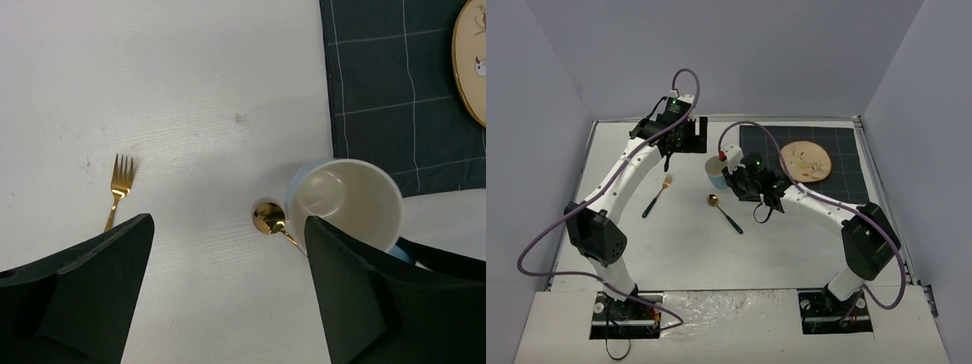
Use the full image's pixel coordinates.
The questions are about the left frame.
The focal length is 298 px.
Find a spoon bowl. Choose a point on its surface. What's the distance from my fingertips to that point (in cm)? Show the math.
Where the fingertips would meet: pixel (229, 220), depth ≈ 14.9 cm
Spoon bowl: pixel (267, 217), depth ≈ 36.8 cm
Ahead = object depth − fingertip depth = 36.8 − 14.9 = 21.9 cm
Right of the fingertips ≈ 4.0 cm
Down from the fingertips ≈ 2.2 cm
Distance = √(ahead² + right² + down²) = √(21.9² + 4.0² + 2.2²) = 22.4 cm
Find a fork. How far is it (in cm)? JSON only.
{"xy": [121, 178], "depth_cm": 35.6}
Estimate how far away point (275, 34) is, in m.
0.358
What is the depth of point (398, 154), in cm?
38.7
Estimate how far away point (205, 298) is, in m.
0.386
